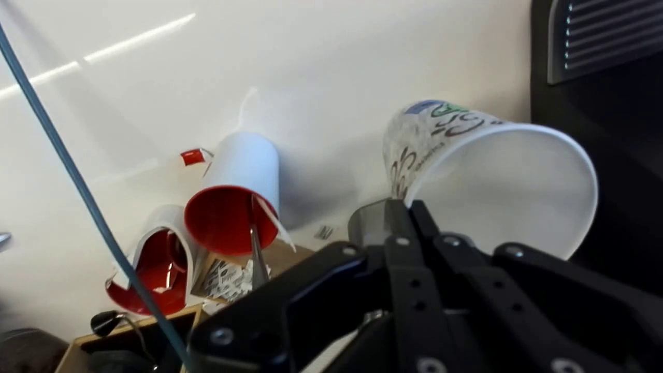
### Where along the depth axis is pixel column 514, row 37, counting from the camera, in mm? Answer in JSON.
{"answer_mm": 378}

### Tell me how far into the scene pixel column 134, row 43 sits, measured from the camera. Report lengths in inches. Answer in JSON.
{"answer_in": 14.5}

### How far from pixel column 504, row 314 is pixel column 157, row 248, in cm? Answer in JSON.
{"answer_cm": 46.4}

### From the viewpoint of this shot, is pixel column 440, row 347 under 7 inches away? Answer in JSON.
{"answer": true}

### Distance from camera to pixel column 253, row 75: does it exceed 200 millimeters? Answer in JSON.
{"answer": true}

